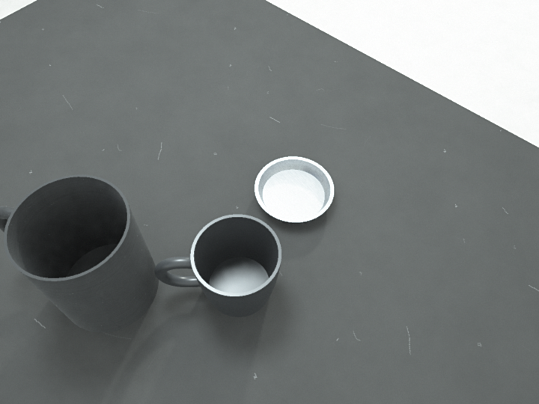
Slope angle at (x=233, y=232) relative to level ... 85°
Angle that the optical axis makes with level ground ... 57°
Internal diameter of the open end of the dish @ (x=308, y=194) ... 2.9 inches
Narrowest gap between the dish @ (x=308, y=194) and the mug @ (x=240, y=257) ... 1.6 inches
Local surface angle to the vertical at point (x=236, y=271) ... 90°
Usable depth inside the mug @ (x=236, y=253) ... 2.5 inches
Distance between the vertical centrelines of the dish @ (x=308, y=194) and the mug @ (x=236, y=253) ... 4.5 inches
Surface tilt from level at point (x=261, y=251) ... 83°
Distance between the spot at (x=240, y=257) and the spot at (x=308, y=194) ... 3.9 inches
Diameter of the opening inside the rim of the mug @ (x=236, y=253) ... 2.7 inches
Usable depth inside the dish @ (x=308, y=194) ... 0.5 inches
